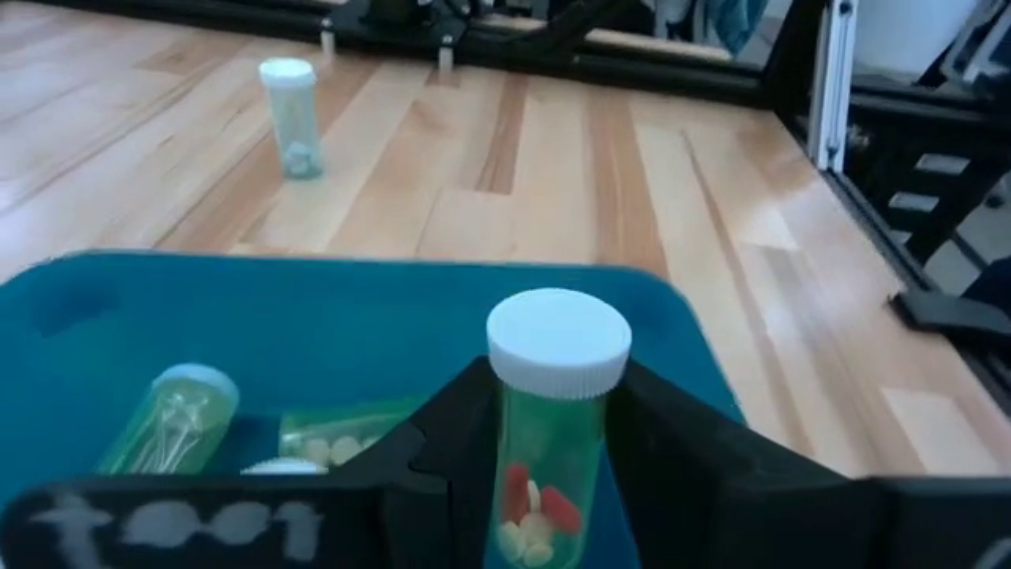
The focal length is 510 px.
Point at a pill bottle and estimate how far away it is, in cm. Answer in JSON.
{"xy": [166, 443], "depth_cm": 15.0}
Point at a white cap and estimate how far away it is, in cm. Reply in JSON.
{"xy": [559, 334], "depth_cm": 9.0}
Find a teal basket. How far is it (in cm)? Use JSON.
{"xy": [327, 332], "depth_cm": 16.3}
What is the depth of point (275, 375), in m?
0.171
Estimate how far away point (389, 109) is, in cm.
40.0
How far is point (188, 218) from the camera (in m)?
0.269
